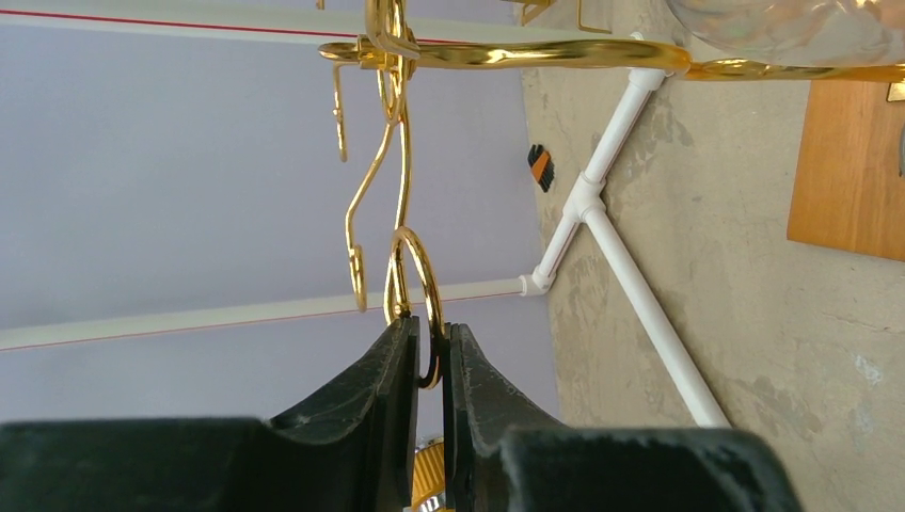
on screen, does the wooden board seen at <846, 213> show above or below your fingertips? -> above
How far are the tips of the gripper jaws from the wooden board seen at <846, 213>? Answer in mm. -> 304 millimeters
